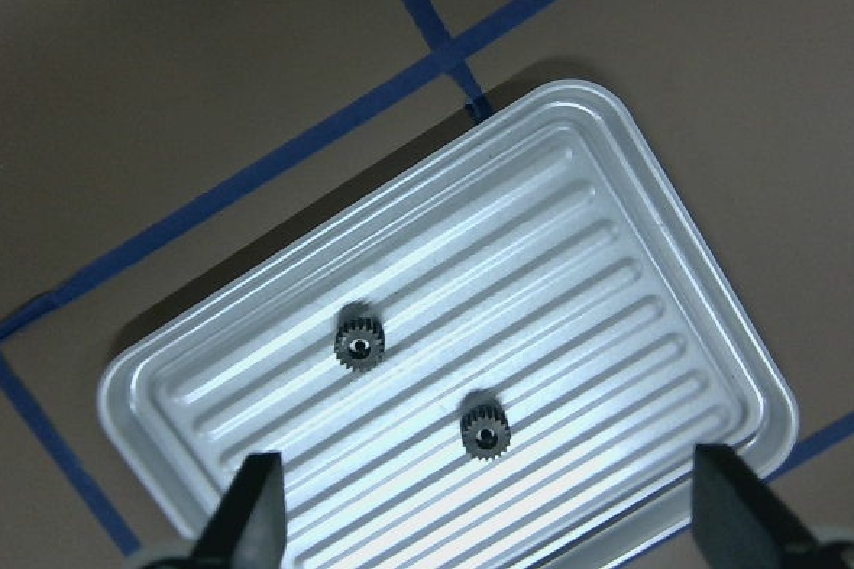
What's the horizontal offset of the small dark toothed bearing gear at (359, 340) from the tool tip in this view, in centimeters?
Left: 4.4 cm
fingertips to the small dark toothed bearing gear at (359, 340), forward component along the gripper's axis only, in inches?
5.0 in
